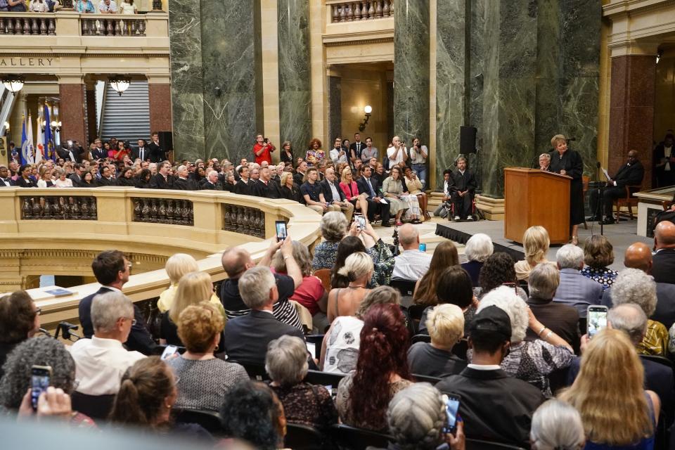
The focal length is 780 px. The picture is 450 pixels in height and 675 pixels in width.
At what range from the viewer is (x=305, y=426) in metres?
3.32

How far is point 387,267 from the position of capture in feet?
22.3

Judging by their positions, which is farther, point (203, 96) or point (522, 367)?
point (203, 96)

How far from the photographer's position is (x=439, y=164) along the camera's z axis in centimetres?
1814

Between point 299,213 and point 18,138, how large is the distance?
27661 mm

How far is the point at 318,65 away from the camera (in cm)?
2212

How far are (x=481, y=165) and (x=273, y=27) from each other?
24.7 ft

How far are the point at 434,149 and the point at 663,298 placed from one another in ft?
48.0

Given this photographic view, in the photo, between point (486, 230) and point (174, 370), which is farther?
point (486, 230)

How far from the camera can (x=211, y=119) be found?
19875 mm

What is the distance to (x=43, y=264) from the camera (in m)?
15.9

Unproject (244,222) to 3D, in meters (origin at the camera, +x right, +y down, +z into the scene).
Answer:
(-1.56, -0.04, 13.04)

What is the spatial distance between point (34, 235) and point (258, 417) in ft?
45.7

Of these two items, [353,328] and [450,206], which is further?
[450,206]

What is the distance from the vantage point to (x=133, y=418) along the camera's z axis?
9.39 ft

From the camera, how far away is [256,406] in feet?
8.96

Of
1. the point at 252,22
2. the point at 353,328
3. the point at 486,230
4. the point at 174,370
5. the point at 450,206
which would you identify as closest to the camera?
the point at 174,370

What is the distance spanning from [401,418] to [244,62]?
17.7 m

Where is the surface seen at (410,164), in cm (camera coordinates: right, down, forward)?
(175, -143, 1856)

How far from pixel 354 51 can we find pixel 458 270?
1793 cm

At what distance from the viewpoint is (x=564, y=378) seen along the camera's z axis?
4.16 meters

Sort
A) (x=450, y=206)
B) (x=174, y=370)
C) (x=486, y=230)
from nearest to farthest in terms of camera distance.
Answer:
(x=174, y=370)
(x=486, y=230)
(x=450, y=206)

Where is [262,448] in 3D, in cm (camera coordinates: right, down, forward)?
(-25, 76, 264)
